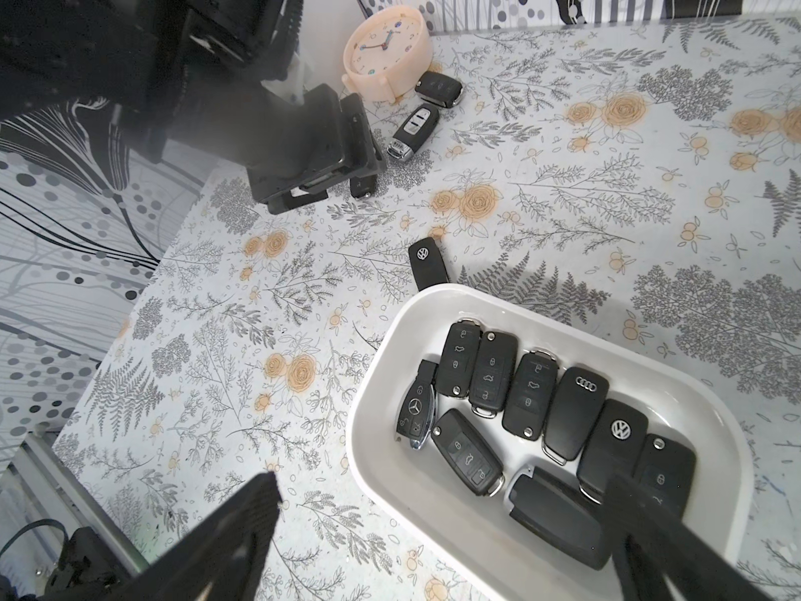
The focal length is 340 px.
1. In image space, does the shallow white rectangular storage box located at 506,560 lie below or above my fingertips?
Below.
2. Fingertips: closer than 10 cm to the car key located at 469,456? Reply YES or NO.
NO.
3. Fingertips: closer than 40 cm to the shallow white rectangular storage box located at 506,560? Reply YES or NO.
YES.
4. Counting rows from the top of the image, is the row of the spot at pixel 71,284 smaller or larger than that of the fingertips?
Smaller.
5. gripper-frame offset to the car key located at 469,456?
Right: 2.3 cm, down: 14.1 cm, forward: 13.1 cm.
